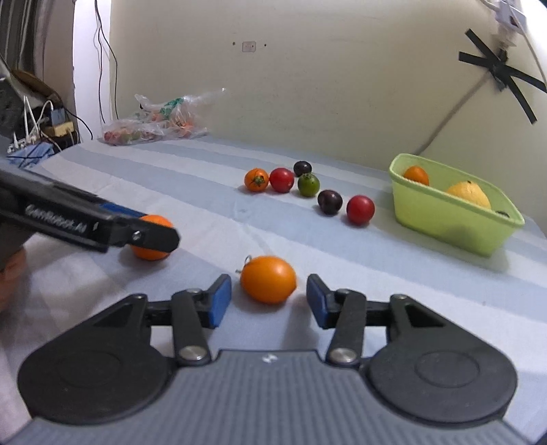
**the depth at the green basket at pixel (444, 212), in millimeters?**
201 millimeters

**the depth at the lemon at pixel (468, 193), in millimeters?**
196 millimeters

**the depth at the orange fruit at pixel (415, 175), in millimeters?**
301 millimeters

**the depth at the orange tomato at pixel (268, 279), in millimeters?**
131 millimeters

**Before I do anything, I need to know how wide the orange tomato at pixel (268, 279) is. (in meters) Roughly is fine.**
0.03 meters

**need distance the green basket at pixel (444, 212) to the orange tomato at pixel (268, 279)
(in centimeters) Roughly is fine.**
19 centimeters

